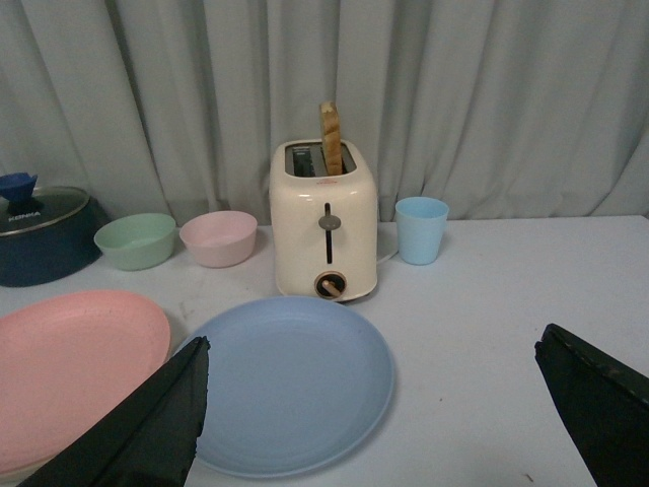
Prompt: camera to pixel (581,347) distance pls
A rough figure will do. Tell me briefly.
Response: Measured from the camera, pixel (581,347) is 86 millimeters away.

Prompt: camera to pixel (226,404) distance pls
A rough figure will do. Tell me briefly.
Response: Measured from the camera, pixel (226,404) is 392 millimeters away.

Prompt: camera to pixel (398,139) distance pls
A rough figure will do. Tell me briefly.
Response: Measured from the camera, pixel (398,139) is 632 millimeters away.

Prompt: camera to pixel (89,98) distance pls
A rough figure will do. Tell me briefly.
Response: Measured from the camera, pixel (89,98) is 566 millimeters away.

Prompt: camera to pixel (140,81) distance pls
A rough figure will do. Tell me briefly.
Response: Measured from the camera, pixel (140,81) is 572 millimeters away.

